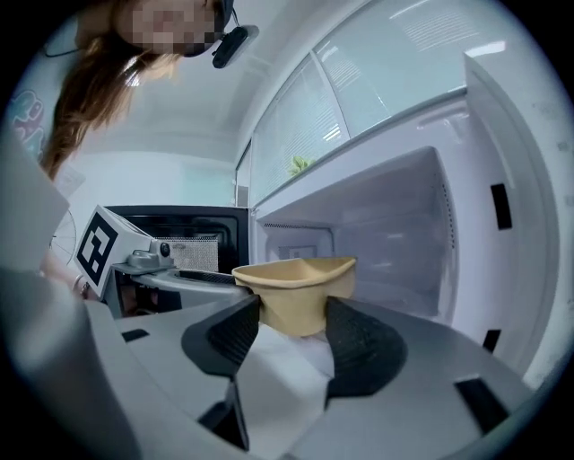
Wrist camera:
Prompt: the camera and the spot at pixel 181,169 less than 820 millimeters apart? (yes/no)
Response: No

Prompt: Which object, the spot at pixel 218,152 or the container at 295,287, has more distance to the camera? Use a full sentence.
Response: Given the spot at pixel 218,152 and the container at 295,287, the farther one from the lens is the spot at pixel 218,152.

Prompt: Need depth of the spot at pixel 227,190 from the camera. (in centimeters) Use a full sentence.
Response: The camera sees the spot at pixel 227,190 at a depth of 204.0 centimeters.

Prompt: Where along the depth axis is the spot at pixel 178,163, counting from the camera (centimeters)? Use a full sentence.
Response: Measured from the camera, the spot at pixel 178,163 is 168.1 centimeters away.

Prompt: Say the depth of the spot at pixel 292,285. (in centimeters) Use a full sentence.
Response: The spot at pixel 292,285 appears at a camera distance of 9.2 centimeters.

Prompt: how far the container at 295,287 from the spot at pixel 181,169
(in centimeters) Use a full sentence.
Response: A string stretched from the container at 295,287 to the spot at pixel 181,169 would measure 254.1 centimeters.

